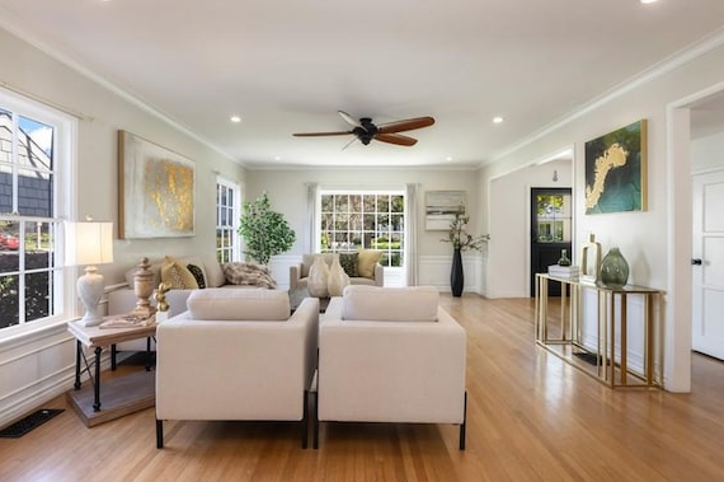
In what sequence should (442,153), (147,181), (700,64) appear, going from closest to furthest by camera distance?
(700,64) < (147,181) < (442,153)

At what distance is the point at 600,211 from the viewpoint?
12.3ft

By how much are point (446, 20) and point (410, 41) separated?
31 cm

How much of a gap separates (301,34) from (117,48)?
1357mm

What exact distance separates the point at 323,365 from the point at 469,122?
3481mm

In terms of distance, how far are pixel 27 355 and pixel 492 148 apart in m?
5.77

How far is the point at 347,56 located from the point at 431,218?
17.1 feet

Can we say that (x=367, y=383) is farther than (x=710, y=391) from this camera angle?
No

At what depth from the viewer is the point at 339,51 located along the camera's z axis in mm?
2690

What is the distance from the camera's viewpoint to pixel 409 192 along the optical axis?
24.8ft

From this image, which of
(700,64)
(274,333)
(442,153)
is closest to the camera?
(274,333)

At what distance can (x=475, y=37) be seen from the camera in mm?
2502

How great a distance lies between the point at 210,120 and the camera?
4451 millimetres

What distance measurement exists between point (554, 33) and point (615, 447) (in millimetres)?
2504

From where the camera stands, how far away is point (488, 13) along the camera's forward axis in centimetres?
221

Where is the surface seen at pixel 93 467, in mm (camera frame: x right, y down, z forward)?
(-1374, 1154, 2000)

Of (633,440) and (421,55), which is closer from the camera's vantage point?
(633,440)

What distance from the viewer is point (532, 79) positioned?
3.21 meters

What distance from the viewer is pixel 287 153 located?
6.19 m

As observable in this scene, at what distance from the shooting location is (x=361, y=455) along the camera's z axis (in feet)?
6.92

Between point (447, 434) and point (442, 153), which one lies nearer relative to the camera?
point (447, 434)

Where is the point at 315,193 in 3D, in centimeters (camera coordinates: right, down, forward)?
(-92, -93, 759)

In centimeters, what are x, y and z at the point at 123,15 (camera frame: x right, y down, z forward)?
(-141, -133, 224)
